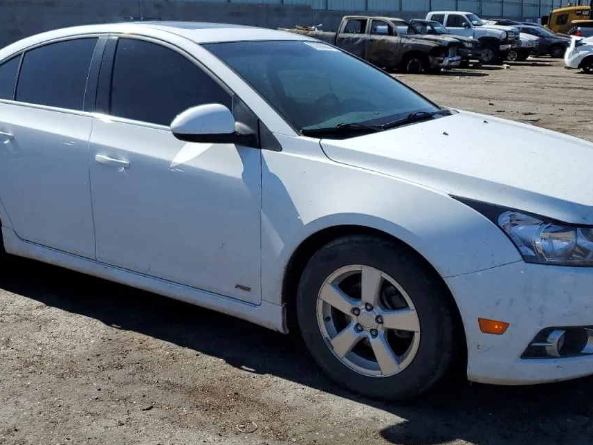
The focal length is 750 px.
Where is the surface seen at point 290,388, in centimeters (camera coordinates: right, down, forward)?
(-3, 80, 363)

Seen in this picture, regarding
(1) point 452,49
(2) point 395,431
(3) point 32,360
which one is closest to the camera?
(2) point 395,431

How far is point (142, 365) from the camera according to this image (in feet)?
12.8

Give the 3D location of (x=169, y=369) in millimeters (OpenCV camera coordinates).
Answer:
(-649, 755, 3831)

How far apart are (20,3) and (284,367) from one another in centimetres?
2405

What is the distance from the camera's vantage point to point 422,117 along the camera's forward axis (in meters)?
4.25

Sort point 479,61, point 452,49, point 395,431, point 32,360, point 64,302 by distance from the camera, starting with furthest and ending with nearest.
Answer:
point 479,61 > point 452,49 > point 64,302 > point 32,360 > point 395,431

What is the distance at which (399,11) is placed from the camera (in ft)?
162

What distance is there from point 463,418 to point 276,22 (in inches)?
1358

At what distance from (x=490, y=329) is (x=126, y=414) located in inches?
65.0

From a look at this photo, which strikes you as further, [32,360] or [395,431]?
[32,360]

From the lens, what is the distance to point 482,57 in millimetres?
28313

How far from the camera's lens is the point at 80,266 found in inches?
174

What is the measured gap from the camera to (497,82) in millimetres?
21851

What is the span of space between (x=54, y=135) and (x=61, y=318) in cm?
110

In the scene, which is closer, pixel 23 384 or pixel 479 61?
pixel 23 384

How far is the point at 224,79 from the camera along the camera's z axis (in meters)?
3.89

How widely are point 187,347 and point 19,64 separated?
225cm

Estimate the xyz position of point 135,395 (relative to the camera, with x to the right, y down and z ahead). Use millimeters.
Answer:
(-770, 826, 3566)

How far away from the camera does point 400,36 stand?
2363 centimetres

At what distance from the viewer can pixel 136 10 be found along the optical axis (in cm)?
2971

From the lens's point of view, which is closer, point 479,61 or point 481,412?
point 481,412

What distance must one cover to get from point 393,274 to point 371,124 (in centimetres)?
101
